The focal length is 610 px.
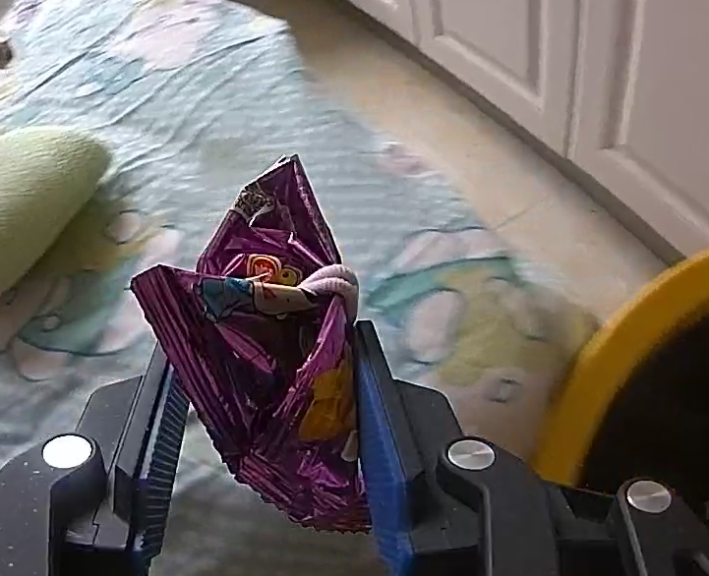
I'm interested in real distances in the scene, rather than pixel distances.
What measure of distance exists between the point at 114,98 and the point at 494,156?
0.841 meters

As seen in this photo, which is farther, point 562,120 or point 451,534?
point 562,120

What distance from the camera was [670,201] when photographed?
0.693 meters

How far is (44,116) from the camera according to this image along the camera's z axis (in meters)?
0.290

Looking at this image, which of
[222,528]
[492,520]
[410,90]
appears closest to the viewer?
[492,520]

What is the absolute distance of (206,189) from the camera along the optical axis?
236 mm

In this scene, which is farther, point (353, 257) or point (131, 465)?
point (353, 257)

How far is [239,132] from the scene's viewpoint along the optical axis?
0.252 m

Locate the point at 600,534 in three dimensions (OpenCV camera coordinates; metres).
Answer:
(0.036, 0.036, 0.077)

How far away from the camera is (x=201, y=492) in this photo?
0.157 meters

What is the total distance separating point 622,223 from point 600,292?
112 millimetres

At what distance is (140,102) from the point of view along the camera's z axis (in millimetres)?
280

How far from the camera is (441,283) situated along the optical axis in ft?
0.648

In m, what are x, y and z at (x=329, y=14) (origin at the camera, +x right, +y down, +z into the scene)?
(-0.049, -0.676, 1.391)

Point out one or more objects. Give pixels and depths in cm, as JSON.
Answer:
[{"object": "crumpled purple foil wrapper", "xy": [273, 331], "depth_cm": 11.5}, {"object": "Hello Kitty cloth", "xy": [174, 94], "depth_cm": 27.7}]

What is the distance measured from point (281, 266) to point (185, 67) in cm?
20.9

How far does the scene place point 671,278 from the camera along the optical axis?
0.232 metres

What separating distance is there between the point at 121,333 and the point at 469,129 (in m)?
0.979
